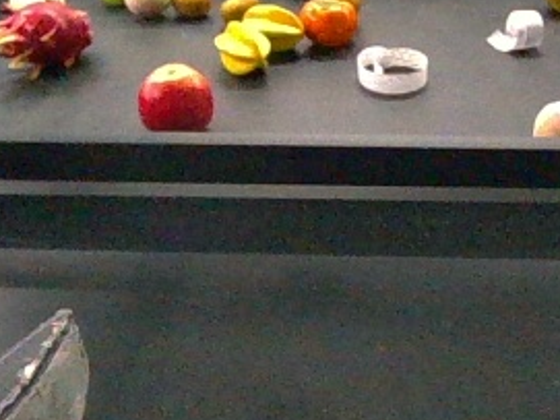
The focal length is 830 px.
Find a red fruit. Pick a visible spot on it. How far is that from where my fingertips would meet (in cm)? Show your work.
Where the fingertips would meet: pixel (402, 330), depth ≈ 10.0 cm
Red fruit: pixel (44, 34), depth ≈ 116.5 cm
Forward = object depth − fingertip depth = 116.5 − 10.0 = 106.5 cm
Right of the fingertips ≈ -42.4 cm
Down from the fingertips ≈ -18.1 cm
Straight-line distance = √(forward² + right² + down²) = √(106.5² + (-42.4)² + (-18.1)²) = 116.1 cm
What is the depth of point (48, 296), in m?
0.78
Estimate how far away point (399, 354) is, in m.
0.71
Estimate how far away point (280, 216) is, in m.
0.82
